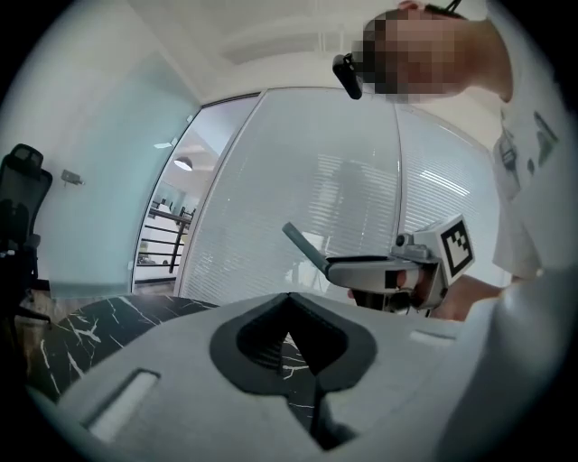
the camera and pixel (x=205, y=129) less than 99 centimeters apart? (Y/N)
N
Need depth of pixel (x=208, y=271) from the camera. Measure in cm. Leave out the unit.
71.2
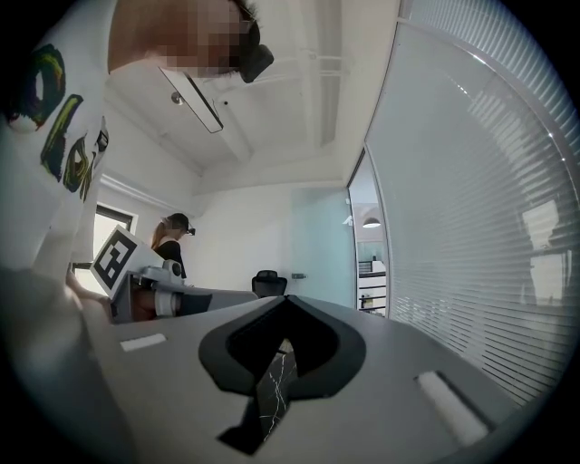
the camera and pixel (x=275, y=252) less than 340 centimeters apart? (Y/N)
Y
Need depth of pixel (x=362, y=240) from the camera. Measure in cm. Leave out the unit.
356.9
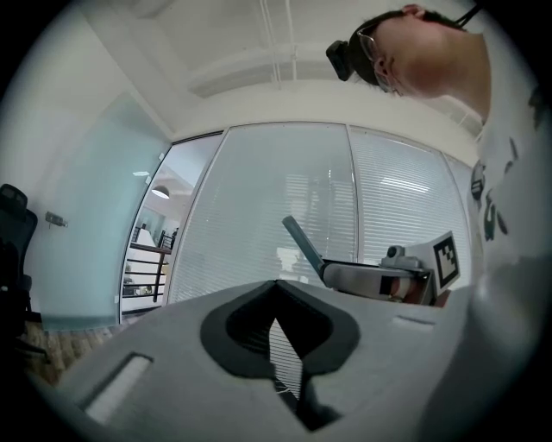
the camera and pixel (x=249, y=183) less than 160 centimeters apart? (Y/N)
Y
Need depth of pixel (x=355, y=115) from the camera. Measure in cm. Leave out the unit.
92.5
